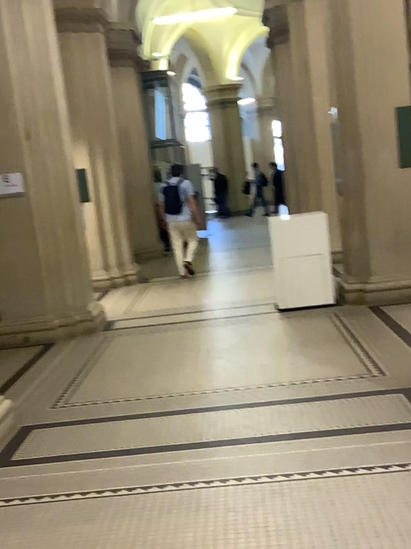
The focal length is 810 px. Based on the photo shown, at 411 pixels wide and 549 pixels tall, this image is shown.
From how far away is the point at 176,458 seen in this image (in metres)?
4.45

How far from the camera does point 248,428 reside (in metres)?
4.82

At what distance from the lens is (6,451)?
192 inches

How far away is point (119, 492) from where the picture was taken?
13.4 ft
